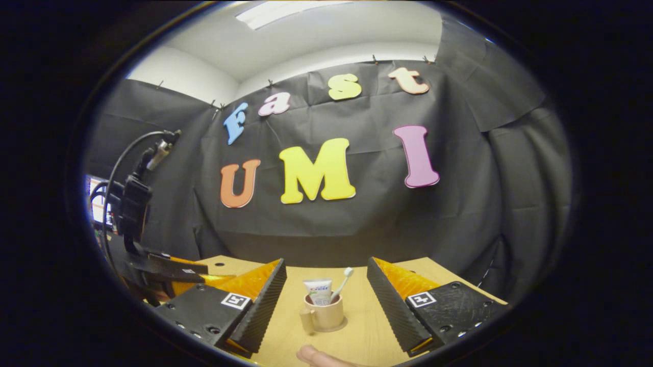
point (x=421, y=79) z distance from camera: 65 centimeters.
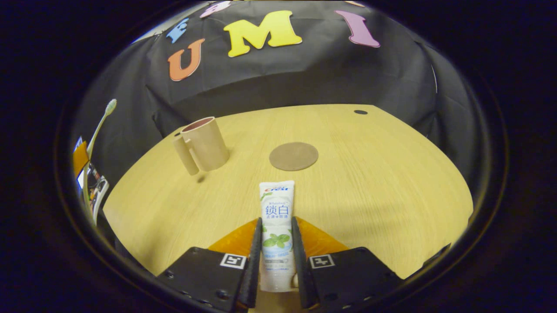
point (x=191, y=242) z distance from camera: 13 centimeters.
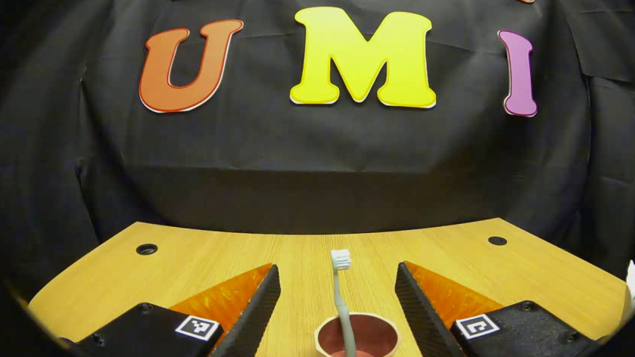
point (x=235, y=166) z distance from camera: 50 centimeters.
